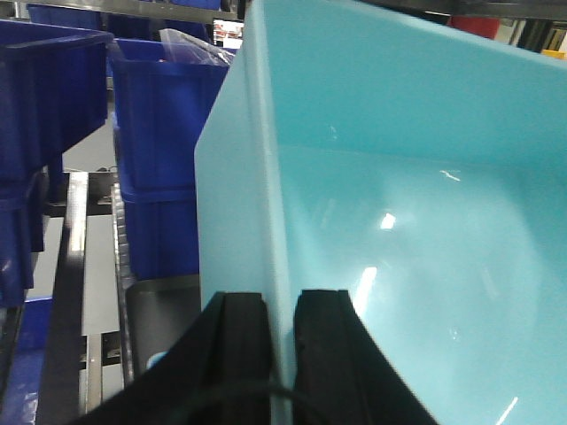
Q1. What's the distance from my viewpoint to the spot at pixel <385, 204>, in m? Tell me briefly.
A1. 0.263 m, roughly.

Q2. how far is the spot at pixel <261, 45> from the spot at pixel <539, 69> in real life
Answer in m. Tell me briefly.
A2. Close to 0.176 m.

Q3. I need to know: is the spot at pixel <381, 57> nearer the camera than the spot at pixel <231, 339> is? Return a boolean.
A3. false

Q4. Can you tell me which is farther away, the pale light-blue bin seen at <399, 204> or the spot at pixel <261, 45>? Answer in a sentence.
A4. My answer is the pale light-blue bin seen at <399, 204>.

